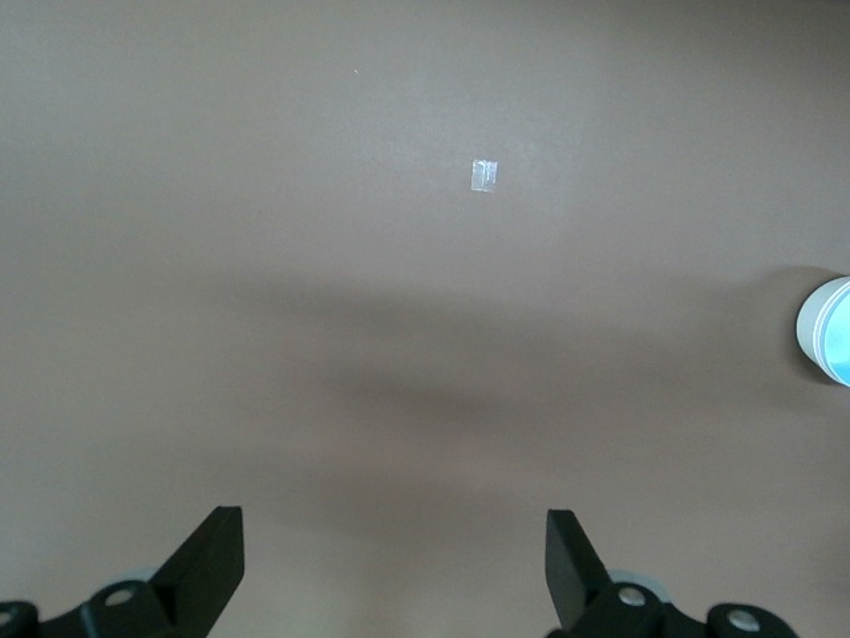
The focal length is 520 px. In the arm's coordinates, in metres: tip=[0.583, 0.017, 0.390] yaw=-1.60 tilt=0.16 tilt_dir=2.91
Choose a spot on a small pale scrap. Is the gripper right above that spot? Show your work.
Small pale scrap: at (482, 166)
Spot straight below the gripper: (431, 294)
Gap right in the picture ~ 0.054 m
Gap up in the picture ~ 0.130 m
Picture right, in the arm's axes = (cos(yaw), sin(yaw)) = (cos(-1.60), sin(-1.60)) = (-0.029, -1.000)
Picture up, in the arm's axes = (-sin(yaw), cos(yaw)) = (1.000, -0.029)
Move = gap right * picture right + gap up * picture up = 0.054 * (-0.029, -1.000) + 0.130 * (1.000, -0.029) = (0.128, -0.058) m
New position = tip + move = (0.583, 0.017) + (0.128, -0.058) = (0.711, -0.041) m
Length of the move = sqrt(0.128**2 + (-0.058)**2) = 0.141 m
Lined up (within 0.02 m)? 0.141 >= 0.02, so no
